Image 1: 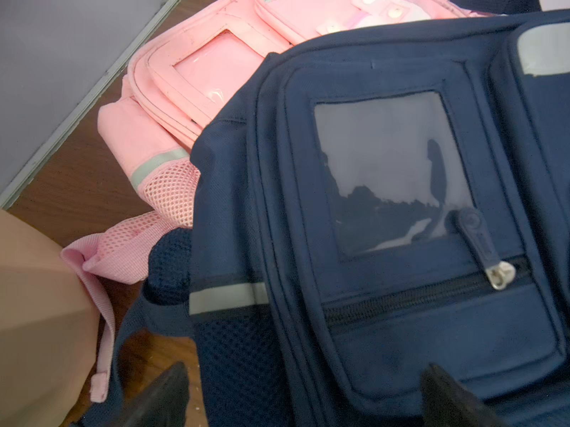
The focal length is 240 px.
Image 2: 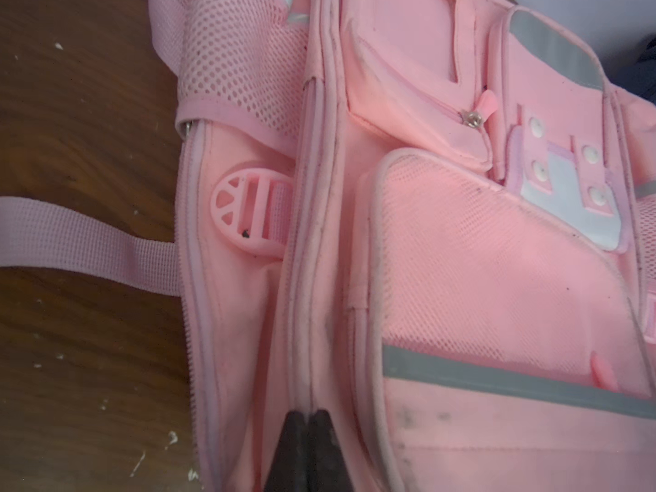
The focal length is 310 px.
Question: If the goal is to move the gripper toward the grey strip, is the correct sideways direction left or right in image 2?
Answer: right

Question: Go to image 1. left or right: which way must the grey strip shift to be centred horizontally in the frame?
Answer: left

